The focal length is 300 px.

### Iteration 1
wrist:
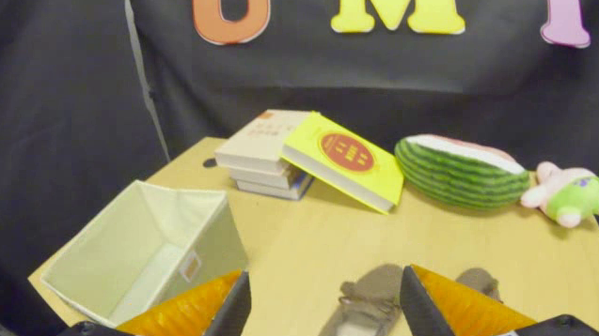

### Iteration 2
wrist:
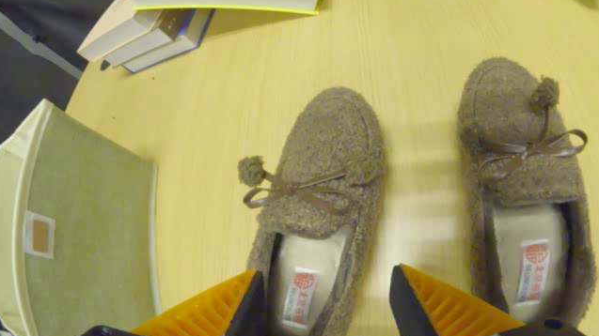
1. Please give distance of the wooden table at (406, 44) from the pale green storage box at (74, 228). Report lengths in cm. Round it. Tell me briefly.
Roughly 40cm in a straight line.
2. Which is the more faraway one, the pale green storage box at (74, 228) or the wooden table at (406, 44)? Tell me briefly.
Farther: the wooden table
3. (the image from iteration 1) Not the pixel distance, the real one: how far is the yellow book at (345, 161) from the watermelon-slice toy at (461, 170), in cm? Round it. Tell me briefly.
Straight line: 24cm.
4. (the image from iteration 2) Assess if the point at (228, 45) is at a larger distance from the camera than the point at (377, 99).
yes
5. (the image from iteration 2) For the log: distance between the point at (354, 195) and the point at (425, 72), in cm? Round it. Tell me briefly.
Best guess: 18cm.
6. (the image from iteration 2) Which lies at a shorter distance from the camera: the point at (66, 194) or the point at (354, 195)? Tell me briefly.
The point at (354, 195), it seems.
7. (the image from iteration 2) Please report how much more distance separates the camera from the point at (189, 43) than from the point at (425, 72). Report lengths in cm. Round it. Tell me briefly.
Approximately 16cm.
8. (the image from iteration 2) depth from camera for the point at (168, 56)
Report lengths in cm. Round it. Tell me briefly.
Estimated at 45cm.
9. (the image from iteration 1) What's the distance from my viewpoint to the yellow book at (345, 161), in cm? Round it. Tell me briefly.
About 62cm.
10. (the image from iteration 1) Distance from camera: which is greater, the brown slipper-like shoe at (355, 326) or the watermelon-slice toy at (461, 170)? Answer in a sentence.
The watermelon-slice toy is farther.
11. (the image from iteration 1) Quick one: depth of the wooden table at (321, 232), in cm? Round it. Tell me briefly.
Estimated at 58cm.
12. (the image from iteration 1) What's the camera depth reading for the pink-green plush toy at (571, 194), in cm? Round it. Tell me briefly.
Roughly 39cm.
